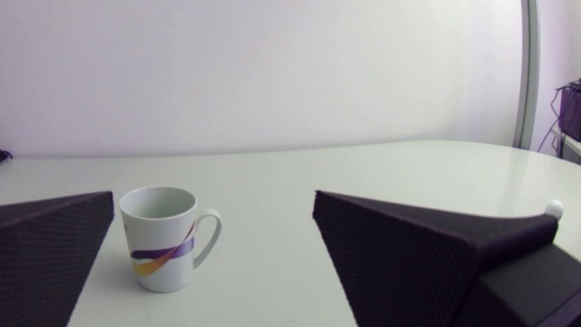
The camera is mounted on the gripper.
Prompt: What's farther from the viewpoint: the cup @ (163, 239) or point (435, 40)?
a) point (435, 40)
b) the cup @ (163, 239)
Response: a

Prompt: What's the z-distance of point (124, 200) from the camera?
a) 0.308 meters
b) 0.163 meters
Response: a

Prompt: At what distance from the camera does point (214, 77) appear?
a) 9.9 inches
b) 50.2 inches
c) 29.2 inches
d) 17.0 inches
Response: c

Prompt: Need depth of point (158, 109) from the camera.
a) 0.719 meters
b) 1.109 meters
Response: a

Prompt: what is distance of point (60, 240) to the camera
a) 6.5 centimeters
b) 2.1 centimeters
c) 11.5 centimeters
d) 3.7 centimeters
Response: a

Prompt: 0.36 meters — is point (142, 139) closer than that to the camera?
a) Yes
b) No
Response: b

